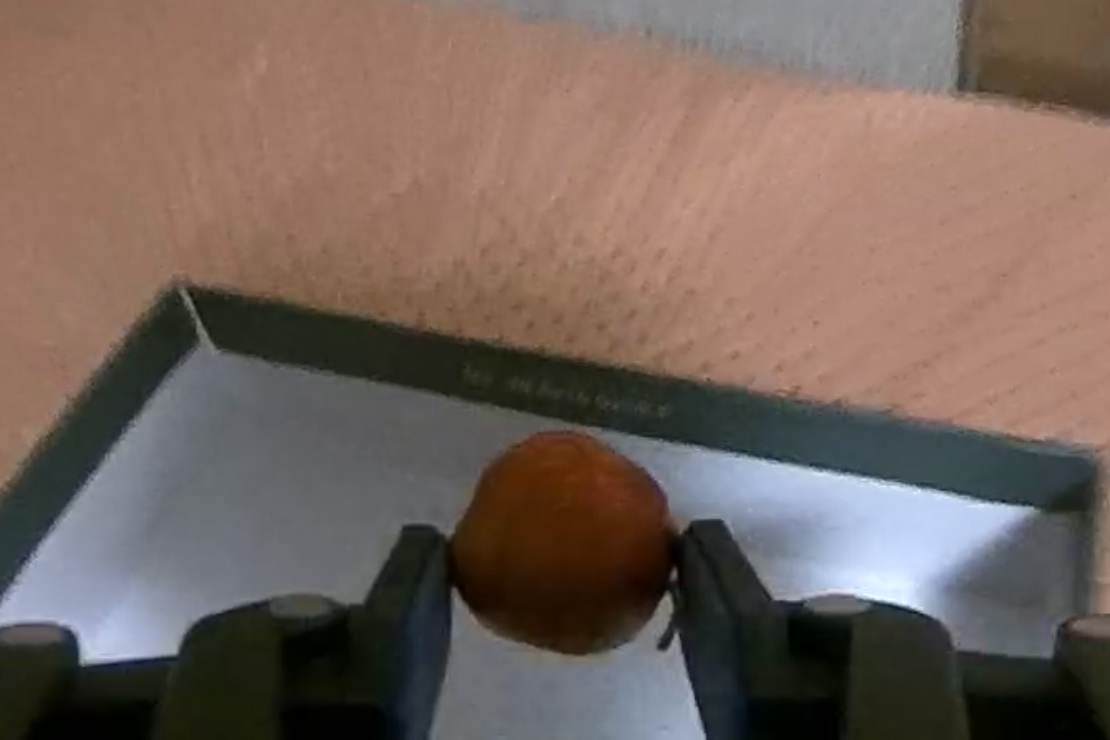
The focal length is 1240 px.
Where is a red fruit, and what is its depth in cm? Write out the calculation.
Pixel: (567, 532)
Endpoints: (471, 501), (665, 592)
Span in pixels = √((665 - 471)² + (592 - 501)²) = 214 px
Real span ≈ 2.3 cm
Distance from the camera = focal length · real span / span in pixels = 1240 · 2.3 / 214 = 13.3 cm
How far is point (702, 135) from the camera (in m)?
0.321
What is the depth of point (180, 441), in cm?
22.8
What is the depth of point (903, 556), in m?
0.195
